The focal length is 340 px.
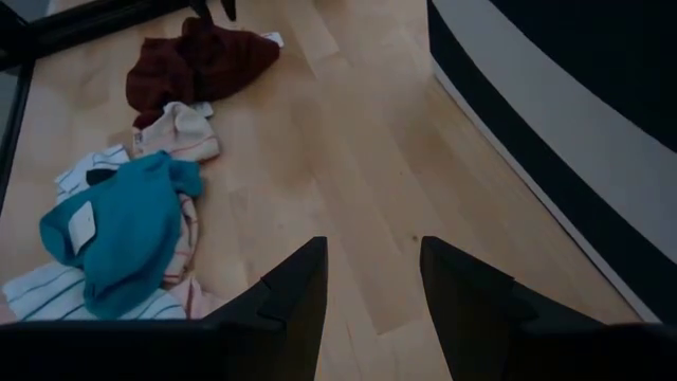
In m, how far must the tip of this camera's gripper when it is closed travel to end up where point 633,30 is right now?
0.128

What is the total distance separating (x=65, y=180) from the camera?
361mm

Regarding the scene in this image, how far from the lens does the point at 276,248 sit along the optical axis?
30.2 cm

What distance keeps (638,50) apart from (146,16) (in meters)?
0.616

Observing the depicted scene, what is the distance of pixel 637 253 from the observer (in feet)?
0.652

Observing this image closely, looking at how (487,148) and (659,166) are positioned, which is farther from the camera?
(487,148)

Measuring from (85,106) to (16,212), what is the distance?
15.5 cm

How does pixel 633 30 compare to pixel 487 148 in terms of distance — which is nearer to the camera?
pixel 633 30

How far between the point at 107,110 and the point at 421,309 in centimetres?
44.3

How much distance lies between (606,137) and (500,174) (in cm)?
13.9

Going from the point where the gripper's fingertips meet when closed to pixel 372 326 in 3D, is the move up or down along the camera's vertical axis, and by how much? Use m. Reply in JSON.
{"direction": "down", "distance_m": 0.081}

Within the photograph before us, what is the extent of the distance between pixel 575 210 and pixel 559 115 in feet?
0.257

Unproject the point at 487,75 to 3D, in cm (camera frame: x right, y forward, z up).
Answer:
(11.0, 26.1, 9.0)

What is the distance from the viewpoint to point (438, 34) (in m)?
0.316

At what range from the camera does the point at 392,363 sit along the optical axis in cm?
24.3

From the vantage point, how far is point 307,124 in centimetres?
37.2

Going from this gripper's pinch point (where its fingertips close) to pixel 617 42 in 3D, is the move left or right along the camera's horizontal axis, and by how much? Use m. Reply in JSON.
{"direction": "right", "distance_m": 0.100}

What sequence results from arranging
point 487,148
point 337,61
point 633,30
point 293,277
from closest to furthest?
point 293,277
point 633,30
point 487,148
point 337,61

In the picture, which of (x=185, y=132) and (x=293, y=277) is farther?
(x=185, y=132)

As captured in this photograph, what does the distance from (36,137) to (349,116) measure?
1.296 ft

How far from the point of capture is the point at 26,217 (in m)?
0.360

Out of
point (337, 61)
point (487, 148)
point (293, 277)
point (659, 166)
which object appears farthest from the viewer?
point (337, 61)

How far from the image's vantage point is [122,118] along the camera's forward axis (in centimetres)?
42.1

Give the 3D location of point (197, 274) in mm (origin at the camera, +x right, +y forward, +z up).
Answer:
(-127, 299, -71)

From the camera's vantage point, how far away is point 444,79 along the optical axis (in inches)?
14.02

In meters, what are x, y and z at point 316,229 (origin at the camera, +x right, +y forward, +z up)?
(-0.023, 0.305, -0.032)

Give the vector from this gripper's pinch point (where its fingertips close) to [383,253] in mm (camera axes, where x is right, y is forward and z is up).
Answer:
(24, 176, -31)
